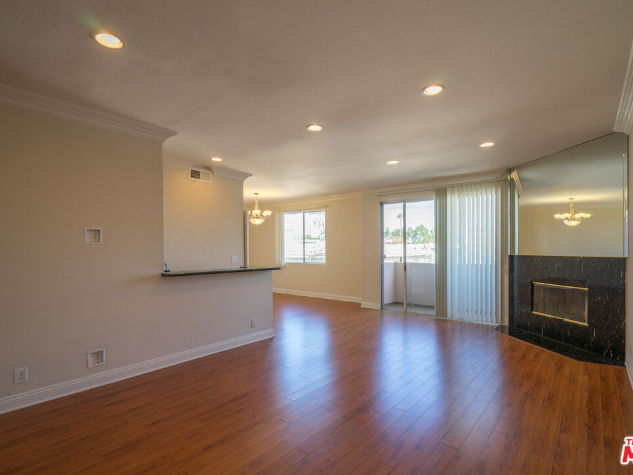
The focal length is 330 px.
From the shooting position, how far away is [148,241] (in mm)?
3558

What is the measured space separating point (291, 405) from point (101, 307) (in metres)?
2.05

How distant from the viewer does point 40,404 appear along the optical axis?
278 centimetres

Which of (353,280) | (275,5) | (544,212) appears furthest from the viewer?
(353,280)

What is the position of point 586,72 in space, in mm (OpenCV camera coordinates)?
(1932, -1178, 2348)

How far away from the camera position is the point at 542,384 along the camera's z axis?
315 cm

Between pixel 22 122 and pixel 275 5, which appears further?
pixel 22 122

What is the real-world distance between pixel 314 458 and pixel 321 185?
17.7ft

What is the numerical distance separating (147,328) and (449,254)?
493 cm

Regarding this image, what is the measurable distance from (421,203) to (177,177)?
4.43 metres

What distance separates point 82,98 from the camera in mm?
2846

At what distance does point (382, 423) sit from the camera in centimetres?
244

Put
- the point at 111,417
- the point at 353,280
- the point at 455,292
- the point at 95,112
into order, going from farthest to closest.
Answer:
the point at 353,280, the point at 455,292, the point at 95,112, the point at 111,417

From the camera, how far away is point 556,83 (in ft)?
8.19

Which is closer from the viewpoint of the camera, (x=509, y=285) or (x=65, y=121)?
(x=65, y=121)

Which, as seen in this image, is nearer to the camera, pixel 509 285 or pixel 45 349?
pixel 45 349

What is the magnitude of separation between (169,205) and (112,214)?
62.3 inches

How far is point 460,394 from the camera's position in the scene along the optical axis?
9.56ft

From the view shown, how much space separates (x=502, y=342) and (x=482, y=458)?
2.92m

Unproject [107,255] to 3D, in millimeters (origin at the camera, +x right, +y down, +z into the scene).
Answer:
(-2041, 177, 3237)

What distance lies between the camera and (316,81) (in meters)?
2.52

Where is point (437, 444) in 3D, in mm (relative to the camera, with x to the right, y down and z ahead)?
(804, 1374, 2187)

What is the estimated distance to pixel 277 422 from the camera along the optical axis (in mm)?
2477
